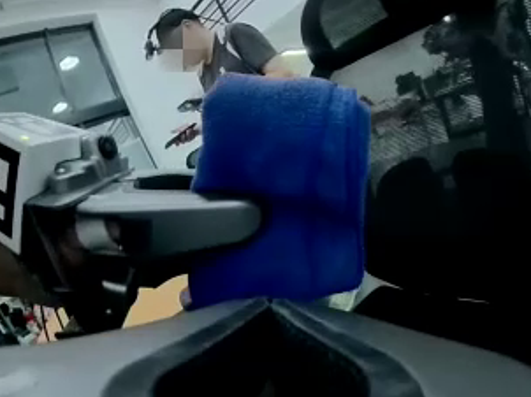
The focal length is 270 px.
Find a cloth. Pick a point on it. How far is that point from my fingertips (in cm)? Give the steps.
Where the fingertips would meet: pixel (256, 292), depth ≈ 10.7 cm
Cloth: pixel (276, 192), depth ≈ 13.0 cm
Ahead = object depth − fingertip depth = 13.0 − 10.7 = 2.3 cm
Right of the fingertips ≈ 0.9 cm
Down from the fingertips ≈ -4.0 cm
Straight-line distance = √(ahead² + right² + down²) = √(2.3² + 0.9² + (-4.0)²) = 4.7 cm
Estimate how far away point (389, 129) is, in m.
0.473
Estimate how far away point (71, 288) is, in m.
0.123
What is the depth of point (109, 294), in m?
0.142
